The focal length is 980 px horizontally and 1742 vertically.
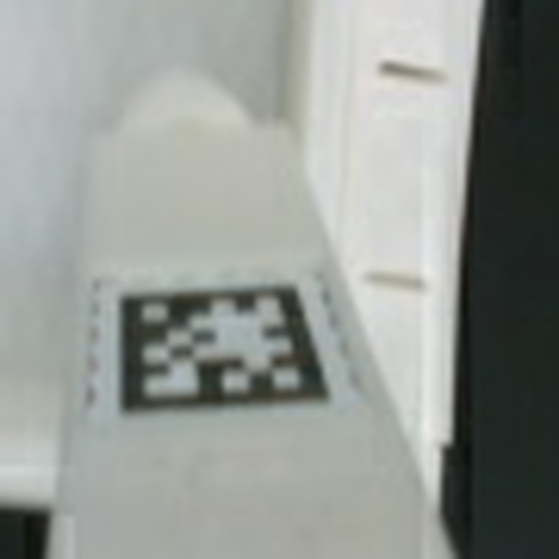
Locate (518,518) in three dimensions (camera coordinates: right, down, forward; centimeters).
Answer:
(4.9, 2.8, 20.9)

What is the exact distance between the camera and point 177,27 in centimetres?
18.7

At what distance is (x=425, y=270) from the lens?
6.75 inches

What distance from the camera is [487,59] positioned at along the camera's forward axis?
0.198m

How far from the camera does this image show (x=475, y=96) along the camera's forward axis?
198mm

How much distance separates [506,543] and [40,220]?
0.103 meters

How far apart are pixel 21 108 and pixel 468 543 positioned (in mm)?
104

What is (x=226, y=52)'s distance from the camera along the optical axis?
7.42 inches

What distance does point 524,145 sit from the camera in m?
0.201

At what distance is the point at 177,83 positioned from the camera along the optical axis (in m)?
0.180

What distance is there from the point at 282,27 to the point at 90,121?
3.8 cm

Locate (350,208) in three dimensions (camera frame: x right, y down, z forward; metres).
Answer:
(0.012, -0.007, 0.169)

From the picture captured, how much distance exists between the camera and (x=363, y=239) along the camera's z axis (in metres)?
0.170

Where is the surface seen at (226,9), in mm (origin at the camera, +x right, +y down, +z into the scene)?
(-10, -29, 188)

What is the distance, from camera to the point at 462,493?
0.678 feet
